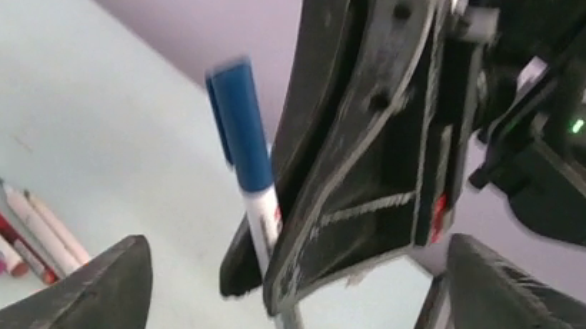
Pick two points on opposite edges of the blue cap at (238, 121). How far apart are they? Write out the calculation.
Real span ≈ 3.8 cm
Opposite edges: (227, 66), (253, 191)
Span in pixels = √((253 - 227)² + (191 - 66)²) = 128 px
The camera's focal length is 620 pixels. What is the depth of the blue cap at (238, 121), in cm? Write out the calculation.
Distance = focal length · real span / span in pixels = 620 · 3.8 / 128 = 18.4 cm
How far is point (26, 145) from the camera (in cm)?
52.6
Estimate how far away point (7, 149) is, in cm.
51.2
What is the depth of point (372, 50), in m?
0.22
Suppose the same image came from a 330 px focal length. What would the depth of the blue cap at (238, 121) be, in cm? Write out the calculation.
Distance = focal length · real span / span in pixels = 330 · 3.8 / 128 = 9.8 cm
